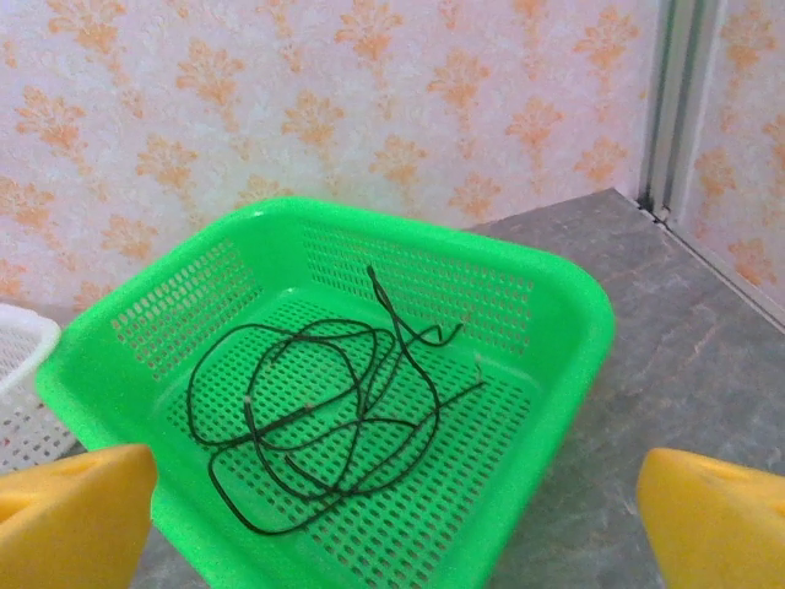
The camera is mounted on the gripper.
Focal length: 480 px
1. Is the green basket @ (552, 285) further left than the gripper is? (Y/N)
N
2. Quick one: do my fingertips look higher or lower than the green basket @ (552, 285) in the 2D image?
lower
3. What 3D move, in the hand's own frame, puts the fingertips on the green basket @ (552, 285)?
10.2 centimeters to the right, then 6.2 centimeters down, then 21.6 centimeters forward
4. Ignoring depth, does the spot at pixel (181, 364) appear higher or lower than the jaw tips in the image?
higher
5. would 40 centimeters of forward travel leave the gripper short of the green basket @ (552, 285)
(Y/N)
N
